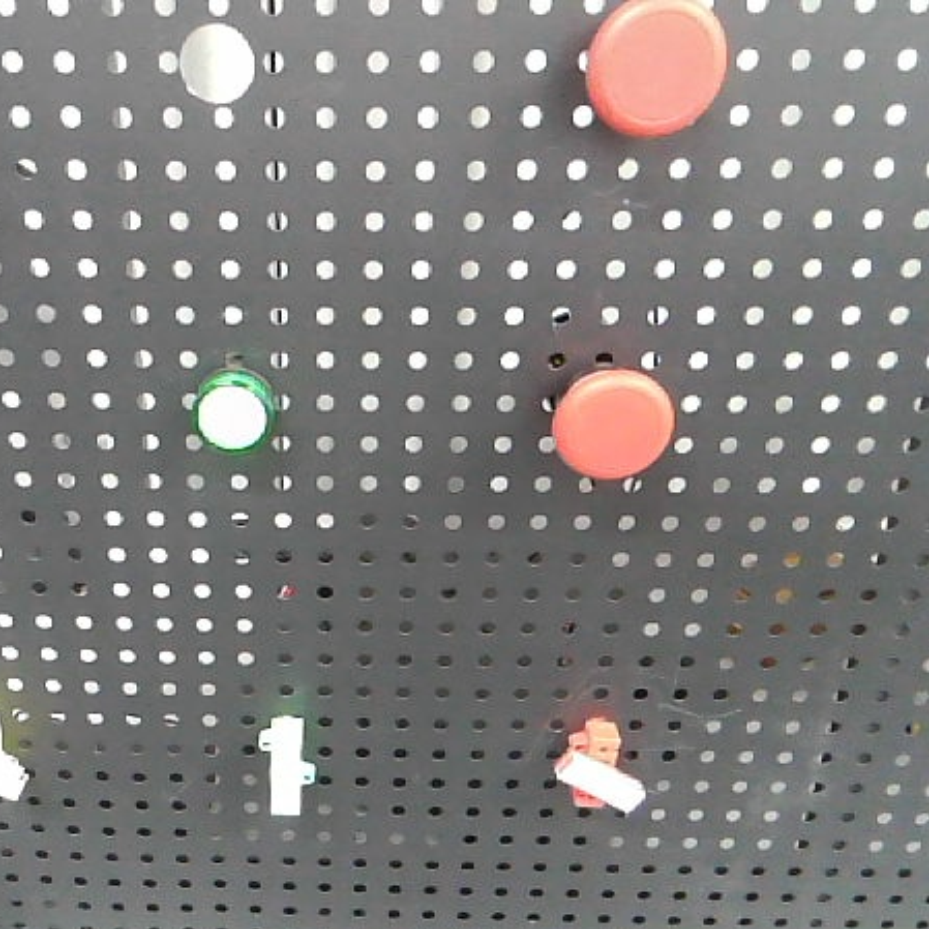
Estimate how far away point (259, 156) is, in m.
0.32
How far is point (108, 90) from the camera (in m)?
0.31
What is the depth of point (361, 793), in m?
0.44
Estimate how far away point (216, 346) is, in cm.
34.9
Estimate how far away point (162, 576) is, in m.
0.39
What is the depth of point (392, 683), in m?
0.41
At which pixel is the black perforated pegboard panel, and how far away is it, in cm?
(166, 495), 37.5 cm
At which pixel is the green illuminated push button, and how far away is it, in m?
(232, 410), 0.346 m
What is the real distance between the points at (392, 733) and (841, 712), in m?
0.18
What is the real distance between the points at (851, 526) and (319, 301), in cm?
21.4
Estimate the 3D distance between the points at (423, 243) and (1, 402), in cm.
15.7
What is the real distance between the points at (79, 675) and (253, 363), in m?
0.15
